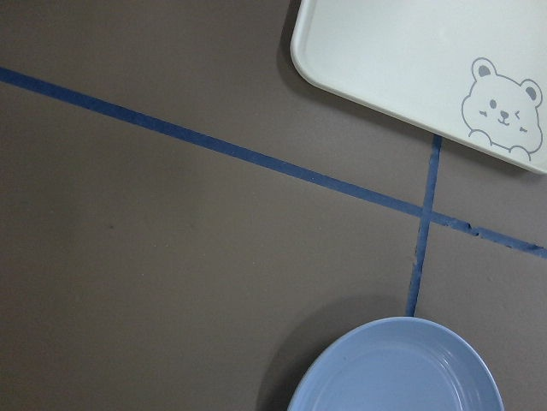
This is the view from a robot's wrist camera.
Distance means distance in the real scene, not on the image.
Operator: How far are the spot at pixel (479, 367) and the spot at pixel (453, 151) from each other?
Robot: 19.5 centimetres.
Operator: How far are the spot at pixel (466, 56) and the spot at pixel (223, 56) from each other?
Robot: 23.8 centimetres.
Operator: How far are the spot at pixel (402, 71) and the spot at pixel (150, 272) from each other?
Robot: 28.1 centimetres.
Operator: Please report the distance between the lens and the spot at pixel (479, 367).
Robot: 33.9 centimetres.
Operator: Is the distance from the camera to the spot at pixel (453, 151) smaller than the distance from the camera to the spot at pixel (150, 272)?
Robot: No.
